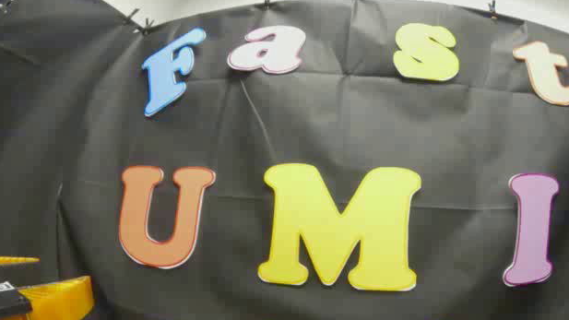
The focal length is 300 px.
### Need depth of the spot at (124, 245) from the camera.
71.5 centimetres

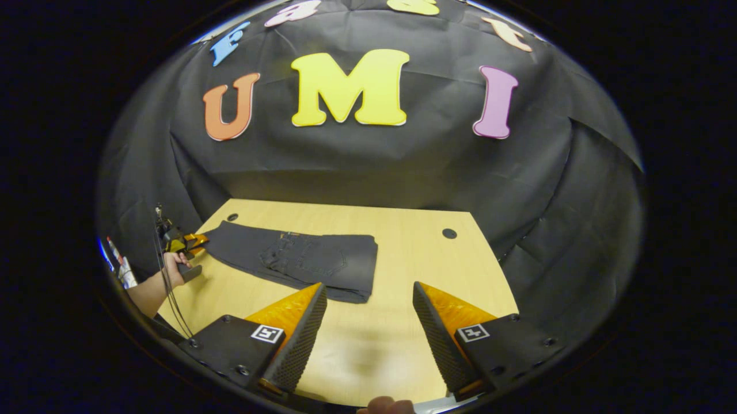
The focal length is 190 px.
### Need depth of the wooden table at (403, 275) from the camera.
45.2 centimetres

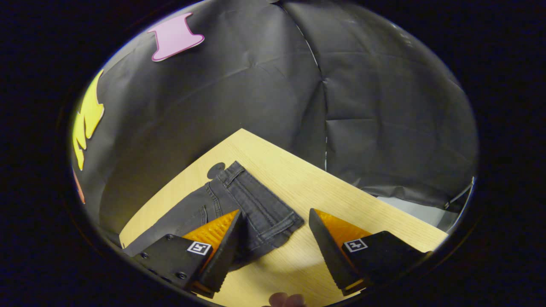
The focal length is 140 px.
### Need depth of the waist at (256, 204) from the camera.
17.0 centimetres

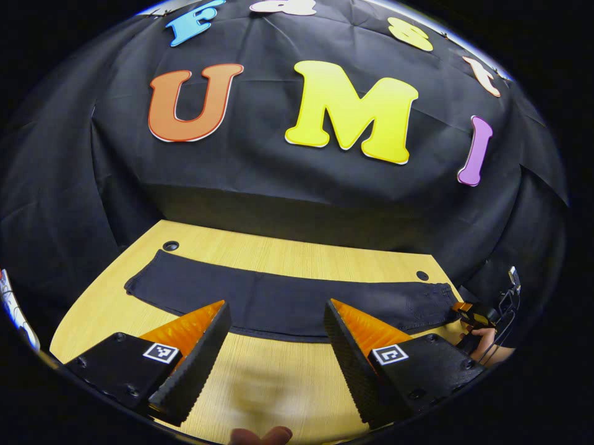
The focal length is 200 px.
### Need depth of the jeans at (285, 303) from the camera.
39.5 centimetres

